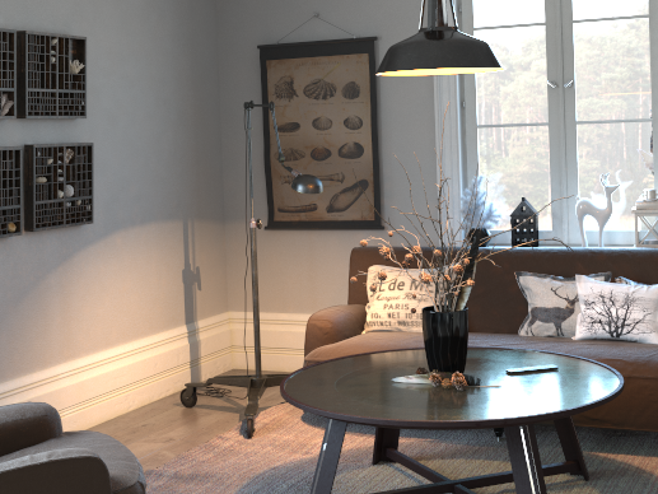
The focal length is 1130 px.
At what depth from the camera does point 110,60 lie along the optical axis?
6.00m

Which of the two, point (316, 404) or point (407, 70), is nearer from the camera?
point (316, 404)

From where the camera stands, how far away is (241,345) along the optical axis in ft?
23.4

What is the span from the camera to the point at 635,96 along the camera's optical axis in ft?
19.8

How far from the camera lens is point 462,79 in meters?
6.45

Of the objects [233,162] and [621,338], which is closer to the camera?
[621,338]

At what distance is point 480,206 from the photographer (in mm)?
6280

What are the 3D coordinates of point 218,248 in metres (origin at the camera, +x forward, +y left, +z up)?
(7.06, 0.69, -0.01)

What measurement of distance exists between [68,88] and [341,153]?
70.4 inches

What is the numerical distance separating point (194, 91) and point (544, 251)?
7.81 feet

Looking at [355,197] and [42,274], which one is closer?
[42,274]

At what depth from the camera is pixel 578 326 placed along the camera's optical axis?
5.35 metres

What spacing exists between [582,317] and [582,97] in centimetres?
143

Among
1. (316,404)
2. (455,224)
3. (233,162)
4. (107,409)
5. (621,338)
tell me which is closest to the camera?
(316,404)

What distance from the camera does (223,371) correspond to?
7058 millimetres

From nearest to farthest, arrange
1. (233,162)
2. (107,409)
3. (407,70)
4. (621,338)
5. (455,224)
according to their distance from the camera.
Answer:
(407,70)
(621,338)
(107,409)
(455,224)
(233,162)

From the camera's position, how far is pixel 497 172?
641 cm

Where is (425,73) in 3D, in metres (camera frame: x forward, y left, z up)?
(4.49, -0.39, 0.70)

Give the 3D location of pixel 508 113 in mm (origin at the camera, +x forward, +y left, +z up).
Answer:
(6344, -1017, 753)

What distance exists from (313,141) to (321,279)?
84 cm

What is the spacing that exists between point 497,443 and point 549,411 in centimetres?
142

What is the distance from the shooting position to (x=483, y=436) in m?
5.35

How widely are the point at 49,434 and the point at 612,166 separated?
3.53 m
